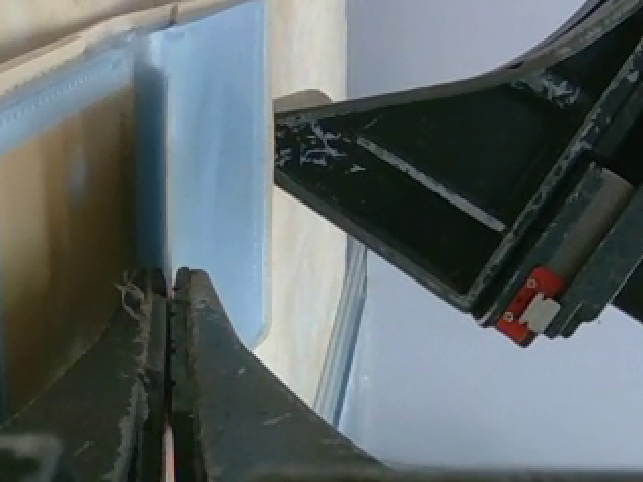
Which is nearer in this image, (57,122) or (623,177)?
(57,122)

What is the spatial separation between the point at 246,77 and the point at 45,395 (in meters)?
0.131

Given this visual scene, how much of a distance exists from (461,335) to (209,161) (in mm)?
549

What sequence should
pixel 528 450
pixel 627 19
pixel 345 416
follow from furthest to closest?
pixel 528 450 → pixel 345 416 → pixel 627 19

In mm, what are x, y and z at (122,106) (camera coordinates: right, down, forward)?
(-37, -25, 159)

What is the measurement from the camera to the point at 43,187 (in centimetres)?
12.9

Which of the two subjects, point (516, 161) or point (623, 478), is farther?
point (516, 161)

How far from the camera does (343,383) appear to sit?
608 mm

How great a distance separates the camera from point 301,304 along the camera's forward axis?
0.425 metres

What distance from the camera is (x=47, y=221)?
0.429ft

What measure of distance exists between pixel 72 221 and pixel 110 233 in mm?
18

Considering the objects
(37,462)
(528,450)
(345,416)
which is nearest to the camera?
(37,462)

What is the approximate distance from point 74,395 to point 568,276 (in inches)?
6.53

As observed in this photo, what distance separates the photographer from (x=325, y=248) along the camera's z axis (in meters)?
0.476

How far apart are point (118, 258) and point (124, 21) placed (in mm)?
45

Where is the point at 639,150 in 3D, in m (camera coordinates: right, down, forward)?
(0.078, -0.023, 0.233)

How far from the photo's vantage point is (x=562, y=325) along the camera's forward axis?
0.231 m

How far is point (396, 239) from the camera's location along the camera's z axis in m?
0.249

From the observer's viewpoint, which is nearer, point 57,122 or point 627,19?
point 57,122

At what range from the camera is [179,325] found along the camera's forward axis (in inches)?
4.71

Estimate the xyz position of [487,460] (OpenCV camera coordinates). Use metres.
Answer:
(0.135, 0.185, 0.790)

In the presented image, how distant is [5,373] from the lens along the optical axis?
0.121 meters

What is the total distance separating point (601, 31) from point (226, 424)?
0.178 m
